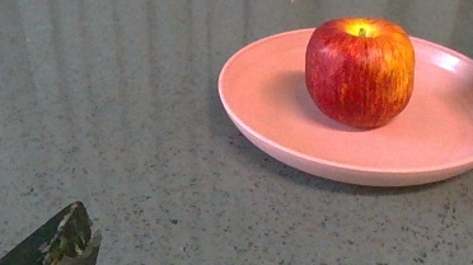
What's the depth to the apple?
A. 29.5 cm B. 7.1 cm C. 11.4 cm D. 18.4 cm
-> A
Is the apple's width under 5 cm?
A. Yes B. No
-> B
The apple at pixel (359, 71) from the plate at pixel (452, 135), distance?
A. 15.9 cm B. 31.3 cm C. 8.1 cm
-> C
